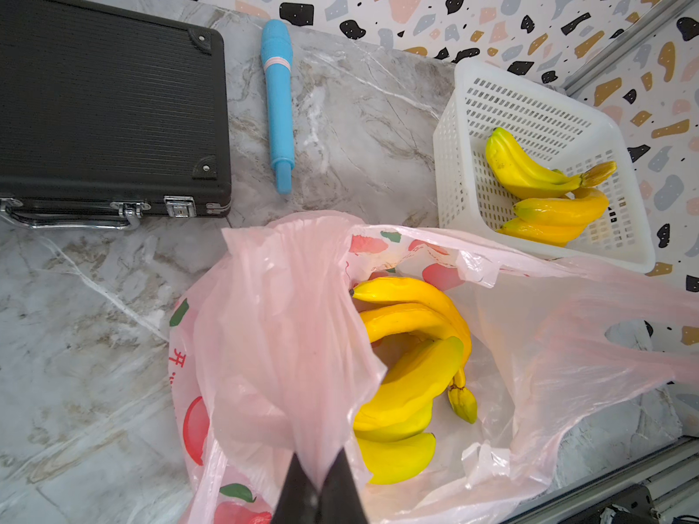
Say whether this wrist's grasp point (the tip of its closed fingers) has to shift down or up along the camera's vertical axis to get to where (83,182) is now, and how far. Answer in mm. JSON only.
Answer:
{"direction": "up", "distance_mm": 120}

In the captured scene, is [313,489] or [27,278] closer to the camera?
[313,489]

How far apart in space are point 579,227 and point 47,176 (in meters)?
0.643

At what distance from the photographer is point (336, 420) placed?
79 mm

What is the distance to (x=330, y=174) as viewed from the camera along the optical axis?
422mm

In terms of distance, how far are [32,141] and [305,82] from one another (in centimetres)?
33.5

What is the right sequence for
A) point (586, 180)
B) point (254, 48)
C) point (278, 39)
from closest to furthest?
point (278, 39), point (254, 48), point (586, 180)

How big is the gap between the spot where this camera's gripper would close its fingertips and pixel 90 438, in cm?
29.3

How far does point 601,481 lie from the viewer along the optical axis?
48.1cm

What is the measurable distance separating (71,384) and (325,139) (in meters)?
0.400

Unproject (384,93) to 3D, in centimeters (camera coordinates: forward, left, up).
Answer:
(50.9, -5.5, 26.2)

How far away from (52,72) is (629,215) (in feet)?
2.536

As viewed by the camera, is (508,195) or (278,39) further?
(508,195)

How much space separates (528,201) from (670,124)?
44.1cm

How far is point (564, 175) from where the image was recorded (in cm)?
54.1

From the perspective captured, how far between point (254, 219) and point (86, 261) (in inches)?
6.97

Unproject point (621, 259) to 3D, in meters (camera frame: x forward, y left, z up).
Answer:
(0.511, -0.427, 0.003)

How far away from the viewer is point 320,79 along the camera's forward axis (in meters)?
0.460

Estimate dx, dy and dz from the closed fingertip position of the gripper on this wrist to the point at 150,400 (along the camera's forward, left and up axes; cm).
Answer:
(17.7, 18.9, -7.5)

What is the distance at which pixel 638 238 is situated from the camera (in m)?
0.506

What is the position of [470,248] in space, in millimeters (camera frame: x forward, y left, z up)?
(228, -88, 9)

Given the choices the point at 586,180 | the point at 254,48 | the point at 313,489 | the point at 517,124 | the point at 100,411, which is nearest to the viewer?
the point at 313,489

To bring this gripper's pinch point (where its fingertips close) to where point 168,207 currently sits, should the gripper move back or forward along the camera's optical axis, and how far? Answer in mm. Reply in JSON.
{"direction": "forward", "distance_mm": 187}

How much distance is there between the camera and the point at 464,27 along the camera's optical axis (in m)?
0.571

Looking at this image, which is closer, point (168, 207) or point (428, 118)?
point (168, 207)

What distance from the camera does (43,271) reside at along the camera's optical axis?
10.21 inches

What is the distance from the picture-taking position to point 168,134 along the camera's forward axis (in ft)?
0.929
